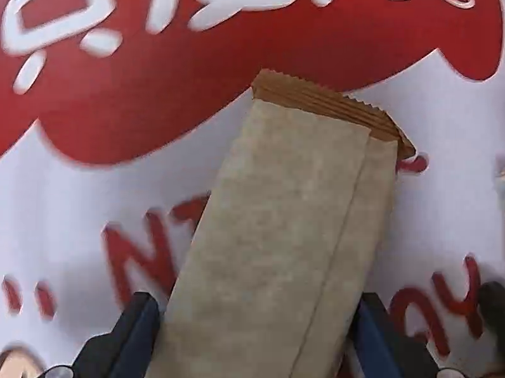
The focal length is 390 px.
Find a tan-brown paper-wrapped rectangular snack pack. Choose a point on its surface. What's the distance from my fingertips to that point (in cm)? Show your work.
Where the fingertips would meet: pixel (248, 305), depth ~ 13.1 cm
Tan-brown paper-wrapped rectangular snack pack: pixel (290, 282), depth ~ 10.7 cm
Ahead = object depth - fingertip depth = 10.7 - 13.1 = -2.4 cm
Right of the fingertips ~ 1.2 cm
Down from the fingertips ~ -1.3 cm
Straight-line distance = sqrt(ahead**2 + right**2 + down**2) = sqrt((-2.4)**2 + 1.2**2 + (-1.3)**2) = 3.0 cm
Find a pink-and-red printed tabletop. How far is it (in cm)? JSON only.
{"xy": [189, 40], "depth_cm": 14.9}
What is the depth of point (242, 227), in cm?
11.3
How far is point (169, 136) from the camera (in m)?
0.138
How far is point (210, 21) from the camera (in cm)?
15.2
